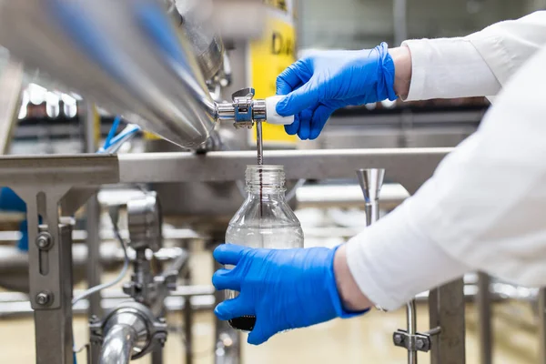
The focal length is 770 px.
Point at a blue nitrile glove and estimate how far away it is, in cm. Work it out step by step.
Pixel: (278, 288)
Opposite edges: (212, 280), (359, 313)
Size in pixels = √((359 − 212)² + (313 − 280)²) = 151 px
Real size ≈ 15.4 cm
Distance = focal length × real size ÷ size in pixels = 770 × 15.4 ÷ 151 = 78.5 cm
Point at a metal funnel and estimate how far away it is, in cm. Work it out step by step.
Pixel: (371, 191)
Opposite edges: (370, 168), (371, 223)
Size in pixels = √((371 − 370)² + (223 − 168)²) = 55 px
Real size ≈ 6.6 cm
Distance = focal length × real size ÷ size in pixels = 770 × 6.6 ÷ 55 = 92.4 cm
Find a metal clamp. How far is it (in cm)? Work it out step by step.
Pixel: (138, 323)
Opposite edges: (89, 322), (166, 332)
Size in pixels = √((166 − 89)² + (332 − 322)²) = 78 px
Real size ≈ 9.9 cm
Distance = focal length × real size ÷ size in pixels = 770 × 9.9 ÷ 78 = 97.7 cm
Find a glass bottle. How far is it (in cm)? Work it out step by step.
Pixel: (264, 220)
Opposite edges: (244, 329), (273, 166)
Size in pixels = √((273 − 244)² + (329 − 166)²) = 166 px
Real size ≈ 18.9 cm
Distance = focal length × real size ÷ size in pixels = 770 × 18.9 ÷ 166 = 87.7 cm
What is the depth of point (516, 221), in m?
0.666
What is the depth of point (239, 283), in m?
0.796
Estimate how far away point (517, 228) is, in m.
0.671
